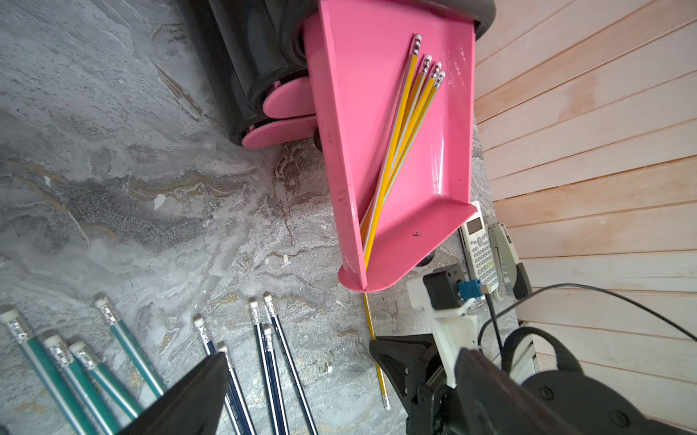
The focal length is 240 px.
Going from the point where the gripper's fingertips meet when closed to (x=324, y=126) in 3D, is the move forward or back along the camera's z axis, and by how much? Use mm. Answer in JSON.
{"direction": "forward", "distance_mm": 47}

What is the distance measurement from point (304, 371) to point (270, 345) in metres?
0.048

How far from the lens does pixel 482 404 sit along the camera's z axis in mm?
76

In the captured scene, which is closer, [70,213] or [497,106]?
[70,213]

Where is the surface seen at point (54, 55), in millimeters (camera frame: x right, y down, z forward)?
(-206, -112, 174)

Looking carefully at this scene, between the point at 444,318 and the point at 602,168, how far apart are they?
497 millimetres

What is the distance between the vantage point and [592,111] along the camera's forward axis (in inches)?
18.08

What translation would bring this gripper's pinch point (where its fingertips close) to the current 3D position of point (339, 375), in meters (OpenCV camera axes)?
(-0.003, 0.109, 0.173)

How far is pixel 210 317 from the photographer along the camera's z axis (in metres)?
0.206

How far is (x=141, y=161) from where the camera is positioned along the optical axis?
0.636 ft

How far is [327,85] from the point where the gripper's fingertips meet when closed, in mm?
122

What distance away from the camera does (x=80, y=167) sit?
17.3 cm

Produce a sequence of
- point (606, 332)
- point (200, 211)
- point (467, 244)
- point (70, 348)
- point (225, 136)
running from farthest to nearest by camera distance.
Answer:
point (606, 332), point (467, 244), point (225, 136), point (200, 211), point (70, 348)

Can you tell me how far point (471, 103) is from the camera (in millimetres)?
226

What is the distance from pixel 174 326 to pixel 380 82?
23.8 cm

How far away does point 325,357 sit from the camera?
0.858 ft

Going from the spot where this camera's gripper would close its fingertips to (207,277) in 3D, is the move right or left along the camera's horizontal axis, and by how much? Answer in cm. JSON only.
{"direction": "left", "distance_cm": 11.6}

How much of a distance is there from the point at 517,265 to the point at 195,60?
1.893 ft

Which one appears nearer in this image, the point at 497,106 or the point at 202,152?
the point at 202,152

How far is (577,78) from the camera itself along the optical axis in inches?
18.45

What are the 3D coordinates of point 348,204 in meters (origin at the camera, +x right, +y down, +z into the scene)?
(0.004, -0.010, 0.147)

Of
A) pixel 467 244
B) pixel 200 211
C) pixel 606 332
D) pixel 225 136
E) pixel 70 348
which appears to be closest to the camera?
pixel 70 348

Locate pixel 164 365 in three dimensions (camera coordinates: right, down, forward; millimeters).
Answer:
(-135, 102, 184)

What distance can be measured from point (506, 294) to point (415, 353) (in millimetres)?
353

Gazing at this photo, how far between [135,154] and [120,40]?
0.091 meters

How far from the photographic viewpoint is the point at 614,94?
1.431 feet

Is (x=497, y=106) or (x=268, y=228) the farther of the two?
(x=497, y=106)
